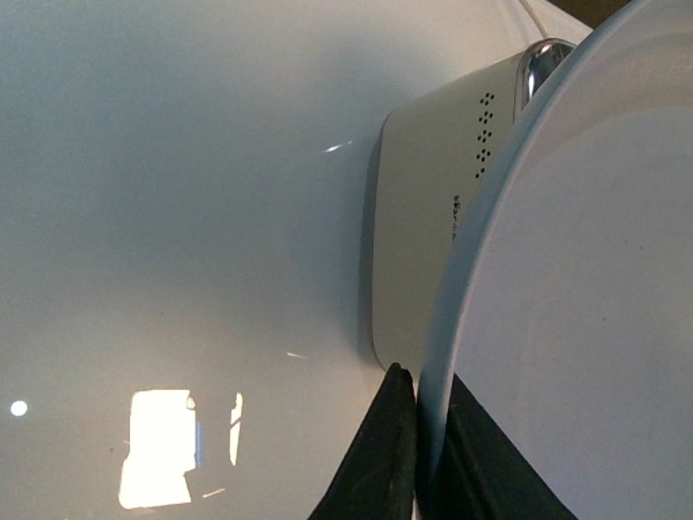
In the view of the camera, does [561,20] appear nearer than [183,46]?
No

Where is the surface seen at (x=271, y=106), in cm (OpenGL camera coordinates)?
(-6.0, 12.4, -44.2)

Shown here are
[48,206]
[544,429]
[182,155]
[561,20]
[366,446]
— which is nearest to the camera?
[366,446]

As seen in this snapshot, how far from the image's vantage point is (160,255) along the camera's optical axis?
386 millimetres

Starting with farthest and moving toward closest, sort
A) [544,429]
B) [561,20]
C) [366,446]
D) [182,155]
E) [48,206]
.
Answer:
[561,20], [182,155], [48,206], [544,429], [366,446]

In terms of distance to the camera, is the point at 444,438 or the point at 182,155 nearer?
the point at 444,438

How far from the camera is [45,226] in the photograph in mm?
350

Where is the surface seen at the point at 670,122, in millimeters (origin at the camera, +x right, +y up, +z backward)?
(85, 36, -137)

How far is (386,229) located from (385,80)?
0.153m

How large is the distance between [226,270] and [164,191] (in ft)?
0.234

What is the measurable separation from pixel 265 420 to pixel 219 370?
54 millimetres

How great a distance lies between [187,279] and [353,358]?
0.152 m

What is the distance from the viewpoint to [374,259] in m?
0.460

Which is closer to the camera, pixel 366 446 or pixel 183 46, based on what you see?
pixel 366 446

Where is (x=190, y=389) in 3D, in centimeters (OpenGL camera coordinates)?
(-11.0, -9.2, -38.5)

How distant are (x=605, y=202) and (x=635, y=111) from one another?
0.025m

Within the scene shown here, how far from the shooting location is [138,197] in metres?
0.383

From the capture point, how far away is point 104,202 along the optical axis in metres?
0.371

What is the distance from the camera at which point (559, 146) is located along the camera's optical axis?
0.390ft

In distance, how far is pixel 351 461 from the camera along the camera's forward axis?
7.4 centimetres

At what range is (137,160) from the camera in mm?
385

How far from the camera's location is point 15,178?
34.4cm

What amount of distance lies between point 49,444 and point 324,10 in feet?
1.303
